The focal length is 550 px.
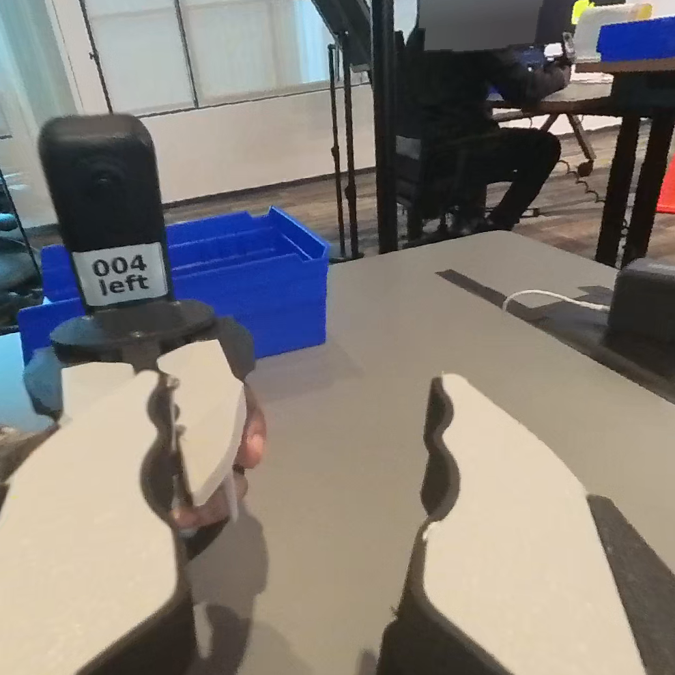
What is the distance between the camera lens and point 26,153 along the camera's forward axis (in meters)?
4.079

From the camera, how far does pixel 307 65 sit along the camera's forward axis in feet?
17.057

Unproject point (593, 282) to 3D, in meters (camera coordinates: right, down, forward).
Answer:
(0.293, -0.053, 0.673)

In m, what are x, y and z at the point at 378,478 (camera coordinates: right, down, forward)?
(0.028, 0.102, 0.377)

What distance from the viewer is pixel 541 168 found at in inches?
103.23

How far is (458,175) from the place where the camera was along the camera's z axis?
8.143 feet

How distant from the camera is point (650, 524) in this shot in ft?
1.064

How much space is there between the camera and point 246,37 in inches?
194.14

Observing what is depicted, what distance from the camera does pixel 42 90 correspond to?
4.121 m

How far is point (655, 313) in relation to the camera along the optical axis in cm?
52.3

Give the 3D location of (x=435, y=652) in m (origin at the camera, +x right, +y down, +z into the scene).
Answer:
(0.012, 0.041, 0.066)

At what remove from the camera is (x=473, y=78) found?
2.381 metres

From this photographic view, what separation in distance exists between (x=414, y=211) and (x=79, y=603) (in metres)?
2.723
